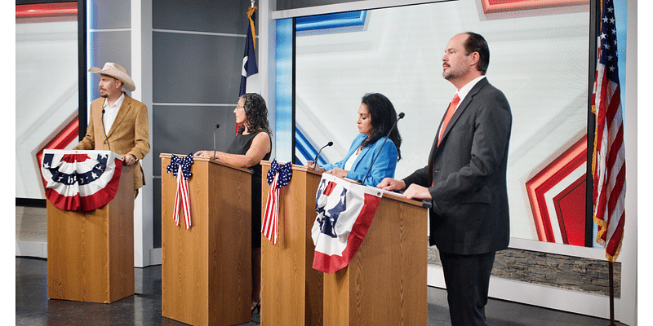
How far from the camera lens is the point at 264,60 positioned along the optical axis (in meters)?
5.39

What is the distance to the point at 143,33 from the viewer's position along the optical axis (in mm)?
4965

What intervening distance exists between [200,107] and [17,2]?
7.74 feet

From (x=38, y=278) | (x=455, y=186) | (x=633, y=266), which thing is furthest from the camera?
(x=38, y=278)

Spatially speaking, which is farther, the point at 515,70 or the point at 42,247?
the point at 42,247

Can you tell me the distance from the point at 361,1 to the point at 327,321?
3.48m

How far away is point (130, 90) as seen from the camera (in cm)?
451

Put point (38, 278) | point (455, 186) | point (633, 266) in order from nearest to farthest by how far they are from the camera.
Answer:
1. point (455, 186)
2. point (633, 266)
3. point (38, 278)

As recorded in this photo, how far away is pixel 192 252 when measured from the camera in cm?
335

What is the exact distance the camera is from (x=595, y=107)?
3.57m

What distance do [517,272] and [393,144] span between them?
72.3 inches

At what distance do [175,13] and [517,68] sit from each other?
3290 millimetres

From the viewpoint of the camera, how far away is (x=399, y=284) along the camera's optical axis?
217 cm

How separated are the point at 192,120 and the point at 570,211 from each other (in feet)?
11.8

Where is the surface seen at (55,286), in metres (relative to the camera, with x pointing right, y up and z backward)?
(-2.07, -0.95, -3.96)

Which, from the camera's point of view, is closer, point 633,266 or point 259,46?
point 633,266

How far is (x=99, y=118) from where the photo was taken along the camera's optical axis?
4281mm

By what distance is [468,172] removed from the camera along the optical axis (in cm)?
209

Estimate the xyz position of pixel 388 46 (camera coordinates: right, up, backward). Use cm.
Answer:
(58, 108, -479)

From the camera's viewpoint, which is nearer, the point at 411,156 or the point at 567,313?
the point at 567,313

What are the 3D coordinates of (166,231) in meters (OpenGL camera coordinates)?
(-1.09, -0.47, -3.51)

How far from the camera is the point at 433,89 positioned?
458cm

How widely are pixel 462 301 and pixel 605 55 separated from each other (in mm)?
2239
